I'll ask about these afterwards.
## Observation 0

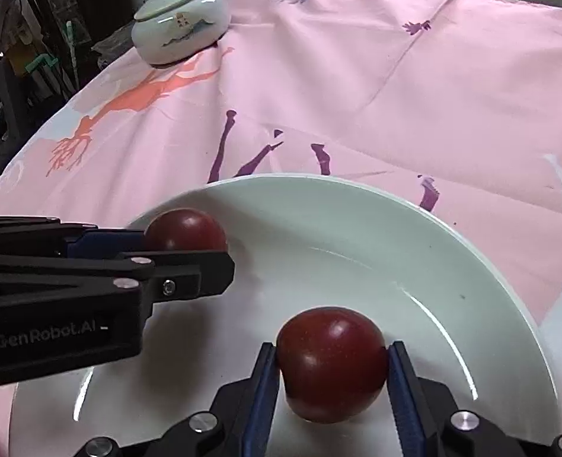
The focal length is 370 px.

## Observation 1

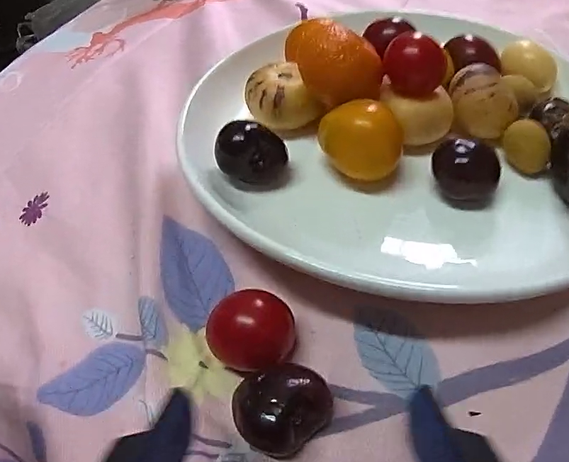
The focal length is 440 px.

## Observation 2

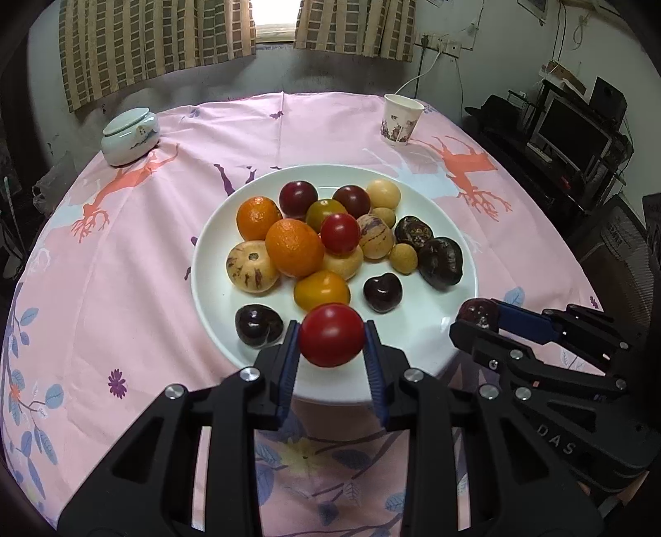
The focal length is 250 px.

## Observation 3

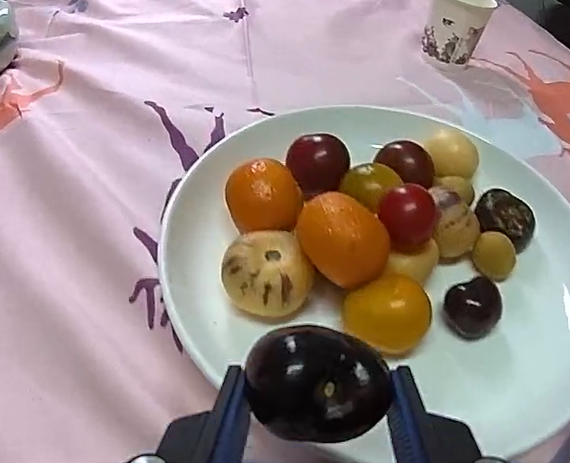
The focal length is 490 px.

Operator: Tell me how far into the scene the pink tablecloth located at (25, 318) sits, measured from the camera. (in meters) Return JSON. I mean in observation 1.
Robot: {"value_m": 0.190}
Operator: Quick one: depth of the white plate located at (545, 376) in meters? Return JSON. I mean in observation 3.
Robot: {"value_m": 0.222}
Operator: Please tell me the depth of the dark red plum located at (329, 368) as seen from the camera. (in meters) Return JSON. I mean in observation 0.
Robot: {"value_m": 0.105}
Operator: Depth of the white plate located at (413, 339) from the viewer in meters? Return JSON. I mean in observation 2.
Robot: {"value_m": 0.196}
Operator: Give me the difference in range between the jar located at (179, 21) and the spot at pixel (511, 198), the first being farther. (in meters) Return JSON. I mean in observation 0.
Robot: {"value_m": 0.213}
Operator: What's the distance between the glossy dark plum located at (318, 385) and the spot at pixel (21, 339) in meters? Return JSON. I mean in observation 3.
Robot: {"value_m": 0.199}
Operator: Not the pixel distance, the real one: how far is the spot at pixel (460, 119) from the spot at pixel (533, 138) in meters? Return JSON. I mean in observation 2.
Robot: {"value_m": 0.500}
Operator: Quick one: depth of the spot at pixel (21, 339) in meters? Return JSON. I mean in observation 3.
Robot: {"value_m": 0.231}
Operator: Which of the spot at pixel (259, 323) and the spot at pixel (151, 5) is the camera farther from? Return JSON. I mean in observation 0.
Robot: {"value": "spot at pixel (151, 5)"}
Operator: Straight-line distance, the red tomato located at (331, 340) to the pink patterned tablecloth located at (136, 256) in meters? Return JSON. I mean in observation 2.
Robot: {"value_m": 0.251}
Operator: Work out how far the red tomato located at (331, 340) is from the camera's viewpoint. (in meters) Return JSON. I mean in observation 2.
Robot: {"value_m": 0.105}
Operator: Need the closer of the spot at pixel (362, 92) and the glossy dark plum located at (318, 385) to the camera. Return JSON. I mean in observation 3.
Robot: {"value": "glossy dark plum located at (318, 385)"}
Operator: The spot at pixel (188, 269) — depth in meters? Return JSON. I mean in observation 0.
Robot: {"value_m": 0.129}
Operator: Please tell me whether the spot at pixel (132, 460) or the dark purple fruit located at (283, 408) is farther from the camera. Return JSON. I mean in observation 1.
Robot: {"value": "dark purple fruit located at (283, 408)"}
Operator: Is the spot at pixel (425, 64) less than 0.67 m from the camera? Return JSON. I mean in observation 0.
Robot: {"value": true}
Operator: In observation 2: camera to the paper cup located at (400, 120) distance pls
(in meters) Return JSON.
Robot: {"value_m": 0.367}
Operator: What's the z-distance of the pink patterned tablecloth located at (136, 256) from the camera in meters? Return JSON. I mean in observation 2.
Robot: {"value_m": 0.224}
